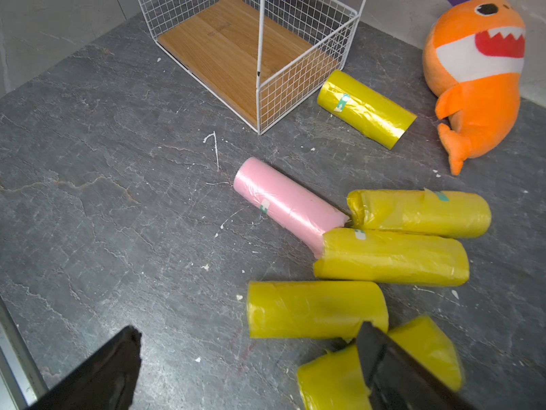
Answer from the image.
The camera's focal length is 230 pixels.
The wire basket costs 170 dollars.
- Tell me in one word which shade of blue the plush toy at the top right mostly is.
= Orange
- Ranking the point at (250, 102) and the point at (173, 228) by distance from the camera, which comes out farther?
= point at (250, 102)
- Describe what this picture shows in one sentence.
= Several yellow rolls and a pink one lie on a grey floor near a white wire basket with a wooden base and an orange shark-like plush toy, with dark gripper fingers at the bottom edge.
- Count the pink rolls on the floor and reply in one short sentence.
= There is one pink roll.
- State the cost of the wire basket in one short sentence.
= The wire basket costs 170 dollars.
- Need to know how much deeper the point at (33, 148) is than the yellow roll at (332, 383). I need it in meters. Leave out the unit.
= 0.126
